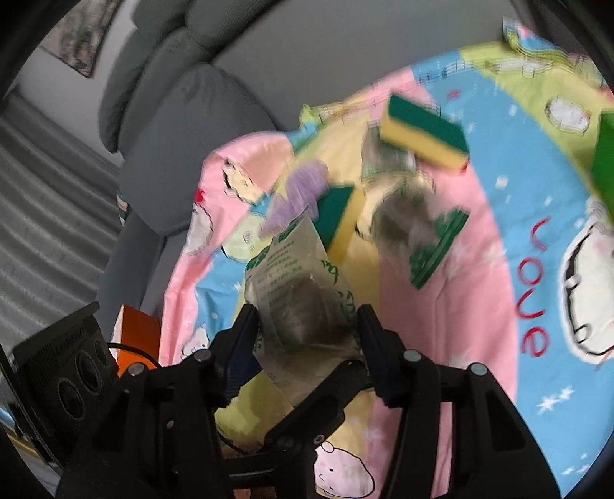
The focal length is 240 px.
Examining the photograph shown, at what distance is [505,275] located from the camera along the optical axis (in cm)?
13.1

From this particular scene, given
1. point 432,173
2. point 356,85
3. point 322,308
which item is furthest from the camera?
point 356,85

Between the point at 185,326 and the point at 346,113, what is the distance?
553mm

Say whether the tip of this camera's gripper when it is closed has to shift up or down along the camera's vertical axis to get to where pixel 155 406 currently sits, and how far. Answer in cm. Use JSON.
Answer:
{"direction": "down", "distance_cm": 1.7}

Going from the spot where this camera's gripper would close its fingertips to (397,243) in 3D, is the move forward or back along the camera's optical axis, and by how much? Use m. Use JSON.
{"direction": "forward", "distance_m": 0.035}

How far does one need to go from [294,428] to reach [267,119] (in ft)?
1.924

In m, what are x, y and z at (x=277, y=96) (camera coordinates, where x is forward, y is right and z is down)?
(0.508, -0.080, -0.394)

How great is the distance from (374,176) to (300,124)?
409mm

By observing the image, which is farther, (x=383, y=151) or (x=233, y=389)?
(x=383, y=151)

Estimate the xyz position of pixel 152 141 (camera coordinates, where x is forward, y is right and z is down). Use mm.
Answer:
(498, -435, -302)

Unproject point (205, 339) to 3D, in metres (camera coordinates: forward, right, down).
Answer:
(0.344, -0.170, 0.147)

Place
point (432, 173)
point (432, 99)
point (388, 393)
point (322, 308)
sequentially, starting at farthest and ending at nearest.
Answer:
point (432, 99) > point (432, 173) > point (322, 308) > point (388, 393)

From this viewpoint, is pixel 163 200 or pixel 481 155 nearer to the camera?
pixel 481 155

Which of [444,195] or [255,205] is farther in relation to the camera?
[255,205]

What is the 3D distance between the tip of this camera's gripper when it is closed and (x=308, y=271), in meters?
0.031

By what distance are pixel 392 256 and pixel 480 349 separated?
9.9 centimetres

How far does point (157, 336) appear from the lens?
481mm

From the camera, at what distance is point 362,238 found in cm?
24.9

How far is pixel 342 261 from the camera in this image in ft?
0.828

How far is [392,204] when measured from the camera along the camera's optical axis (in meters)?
0.174

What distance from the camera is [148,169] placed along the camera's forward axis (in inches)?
22.26

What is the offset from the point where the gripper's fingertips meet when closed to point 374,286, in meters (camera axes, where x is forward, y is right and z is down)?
(0.083, 0.061, -0.002)

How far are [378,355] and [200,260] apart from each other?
0.430 m

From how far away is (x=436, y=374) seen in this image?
62 millimetres

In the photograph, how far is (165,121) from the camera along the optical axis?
43.8 cm

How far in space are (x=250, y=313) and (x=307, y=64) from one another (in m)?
0.561

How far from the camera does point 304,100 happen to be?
1.650 feet
